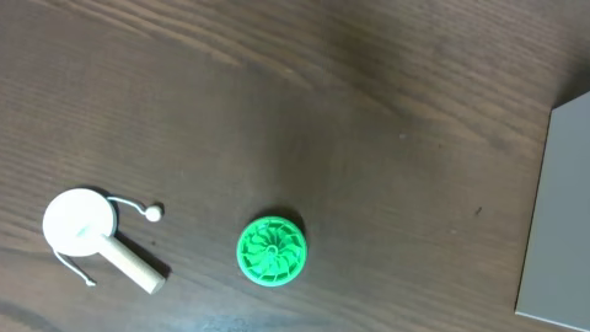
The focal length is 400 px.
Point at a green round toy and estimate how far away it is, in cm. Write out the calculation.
Location: (273, 245)
Endpoints: (237, 251), (306, 251)
Size in the image = 306 − 237 = 69 px
True size ≈ 5.1 cm
Depth = focal length × true size / size in the image = 400 × 5.1 / 69 = 29.6 cm
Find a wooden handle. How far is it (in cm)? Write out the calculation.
Location: (114, 251)
Endpoints: (100, 239), (159, 288)
Size in the image = √((159 − 100)² + (288 − 239)²) = 77 px
True size ≈ 5.6 cm
Depth = focal length × true size / size in the image = 400 × 5.6 / 77 = 29.1 cm
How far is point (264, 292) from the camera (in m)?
0.32
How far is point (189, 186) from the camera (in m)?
0.32
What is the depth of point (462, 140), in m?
0.35
